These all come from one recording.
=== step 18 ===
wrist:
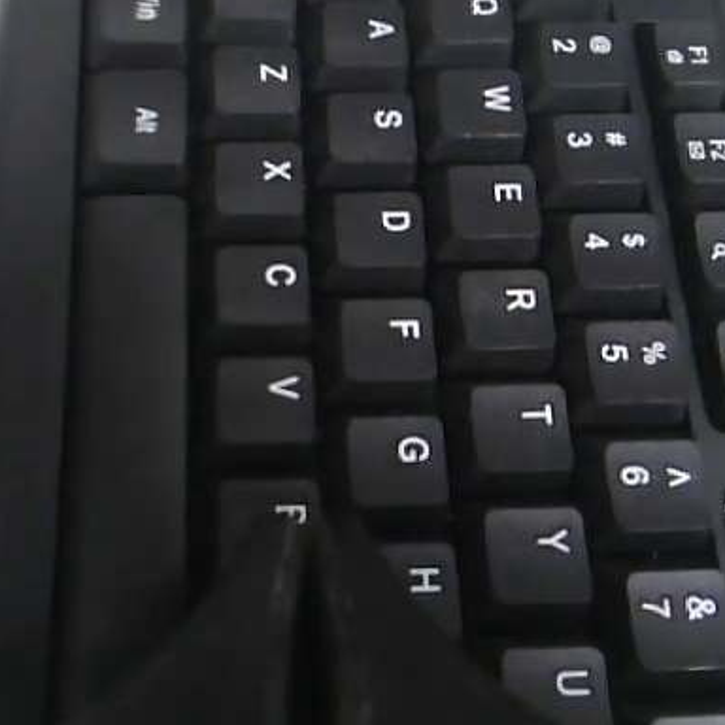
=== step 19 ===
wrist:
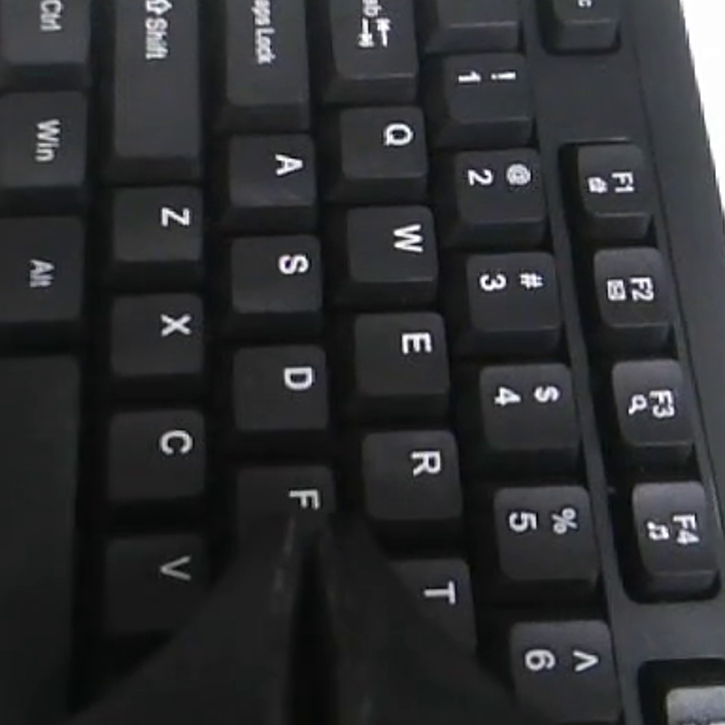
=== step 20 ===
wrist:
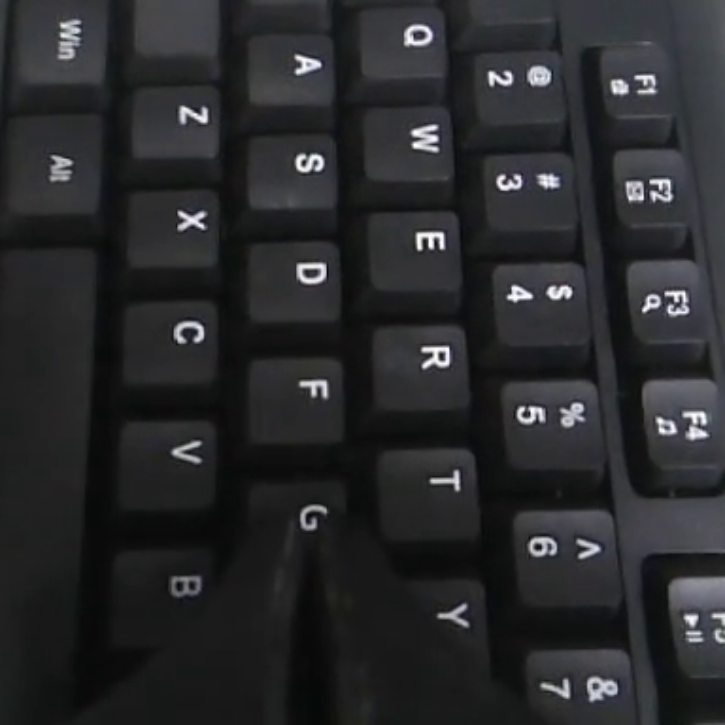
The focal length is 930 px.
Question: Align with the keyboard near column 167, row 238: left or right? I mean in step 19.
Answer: left

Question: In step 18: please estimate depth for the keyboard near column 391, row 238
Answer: 14.9 cm

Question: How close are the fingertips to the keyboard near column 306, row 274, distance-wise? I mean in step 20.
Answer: 5.5 cm

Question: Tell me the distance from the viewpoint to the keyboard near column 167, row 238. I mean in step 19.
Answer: 15.1 cm

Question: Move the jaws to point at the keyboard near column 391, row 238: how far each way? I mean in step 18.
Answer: 1.4 cm to the right / 4.1 cm up

